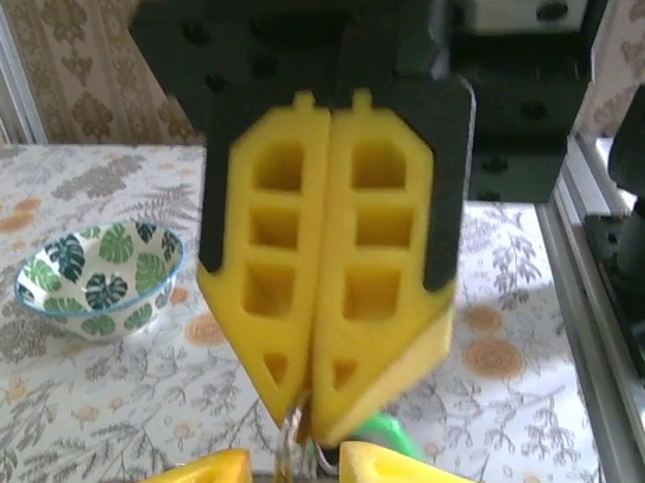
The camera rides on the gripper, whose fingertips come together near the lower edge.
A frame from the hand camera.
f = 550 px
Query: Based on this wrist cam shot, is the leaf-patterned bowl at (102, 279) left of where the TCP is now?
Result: yes
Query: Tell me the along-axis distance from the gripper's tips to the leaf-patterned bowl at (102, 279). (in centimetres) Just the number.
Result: 33.2
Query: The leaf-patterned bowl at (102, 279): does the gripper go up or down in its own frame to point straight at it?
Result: down
